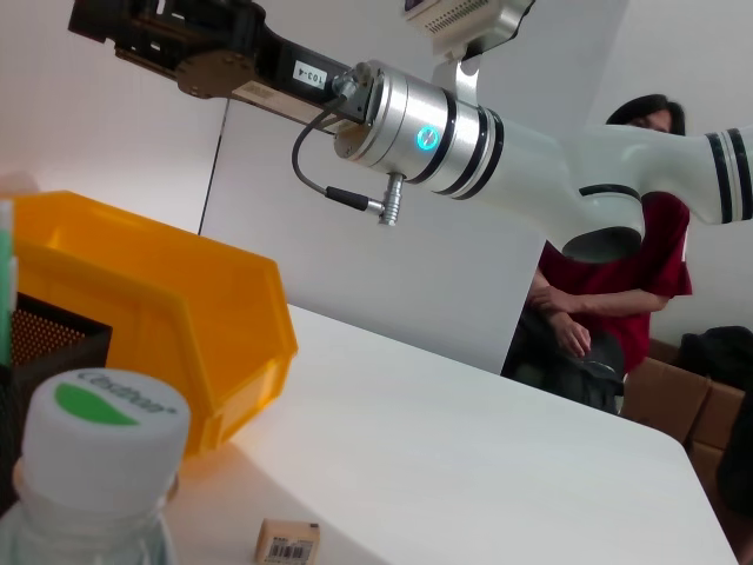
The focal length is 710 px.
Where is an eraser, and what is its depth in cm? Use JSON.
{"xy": [288, 543], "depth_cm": 39.3}
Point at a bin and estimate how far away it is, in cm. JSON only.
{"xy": [178, 319], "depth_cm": 41.2}
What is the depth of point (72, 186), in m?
0.616
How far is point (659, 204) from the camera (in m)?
2.044
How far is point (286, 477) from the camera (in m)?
0.489
